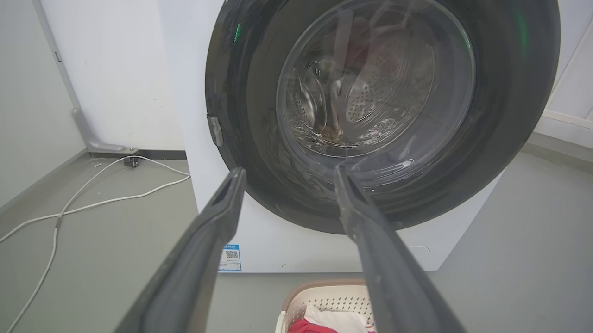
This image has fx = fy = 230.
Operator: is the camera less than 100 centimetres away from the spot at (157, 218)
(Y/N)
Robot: Y.
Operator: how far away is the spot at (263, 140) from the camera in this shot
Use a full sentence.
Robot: The depth at the spot at (263, 140) is 37.6 centimetres.
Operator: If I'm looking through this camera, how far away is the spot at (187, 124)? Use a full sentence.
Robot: The camera sees the spot at (187, 124) at a depth of 36.9 centimetres.
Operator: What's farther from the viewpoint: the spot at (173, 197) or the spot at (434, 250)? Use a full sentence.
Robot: Depth comparison of the spot at (173, 197) and the spot at (434, 250): the farther is the spot at (173, 197).
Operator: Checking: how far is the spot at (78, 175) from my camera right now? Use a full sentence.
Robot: The spot at (78, 175) has a depth from the camera of 98.3 centimetres.
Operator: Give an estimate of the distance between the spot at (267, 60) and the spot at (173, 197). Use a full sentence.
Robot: In the real scene, the spot at (267, 60) and the spot at (173, 197) are separated by 78.3 centimetres, point to point.
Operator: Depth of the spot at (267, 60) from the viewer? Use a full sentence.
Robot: Seen from the camera, the spot at (267, 60) lies at a depth of 31.9 centimetres.
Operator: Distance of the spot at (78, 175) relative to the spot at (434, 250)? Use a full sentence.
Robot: The 3D distance between the spot at (434, 250) and the spot at (78, 175) comes to 141.2 centimetres.
